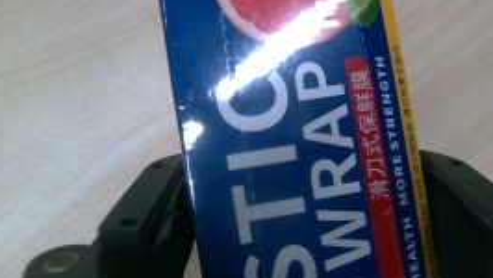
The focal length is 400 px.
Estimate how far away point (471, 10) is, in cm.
14.9
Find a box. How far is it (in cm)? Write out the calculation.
Position in the image: (303, 162)
Edge pixels: (187, 173), (414, 136)
Size in pixels = √((414 − 187)² + (173 − 136)²) = 230 px
True size ≈ 4.1 cm
Distance = focal length × true size ÷ size in pixels = 400 × 4.1 ÷ 230 = 7.1 cm
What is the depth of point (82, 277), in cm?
6.3
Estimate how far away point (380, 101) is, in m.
0.07
